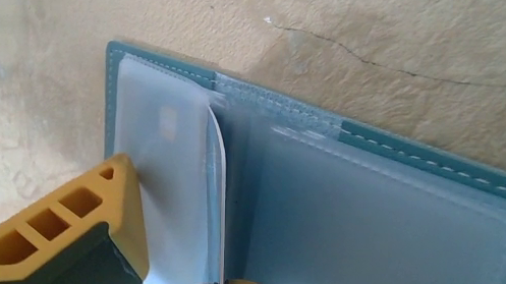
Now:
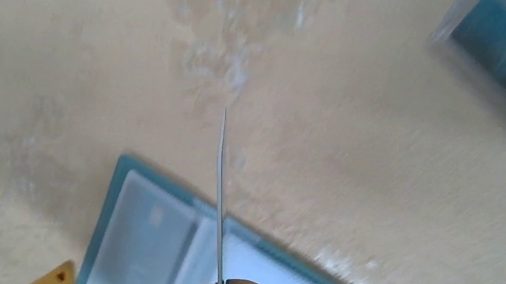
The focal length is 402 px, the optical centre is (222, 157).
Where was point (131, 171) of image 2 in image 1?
[124, 59]
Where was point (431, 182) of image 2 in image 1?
out of view
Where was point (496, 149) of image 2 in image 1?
out of view
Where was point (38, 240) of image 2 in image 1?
hidden
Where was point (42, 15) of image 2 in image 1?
out of view
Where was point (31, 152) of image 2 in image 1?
[33, 78]
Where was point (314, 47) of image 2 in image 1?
out of view
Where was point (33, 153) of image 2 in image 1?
[35, 78]
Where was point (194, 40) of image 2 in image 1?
out of view
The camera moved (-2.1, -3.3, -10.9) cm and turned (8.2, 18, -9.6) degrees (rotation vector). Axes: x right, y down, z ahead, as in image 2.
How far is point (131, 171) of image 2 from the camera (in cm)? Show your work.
In image 1: (124, 59)
Lens distortion: small
Corrected for the turn = (124, 59) rotated by (-8.2, -18, 9.6) degrees = (-4, 82)
Disparity in x = -4 - 131 = -135 px
Pixels from centre = -4 - 222 = -226 px
Depth = (focal length × move right - pixels from centre × move ahead) / disparity = (402 × (-2.1) - (-226) × (-10.9)) / (-135) = (-844.2 - 2463.4) / (-135) = -3307.6 / (-135) = 24.5 cm
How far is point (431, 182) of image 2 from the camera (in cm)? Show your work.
In image 1: out of view, so can't triangulate
Depth ≈ 16.8 cm
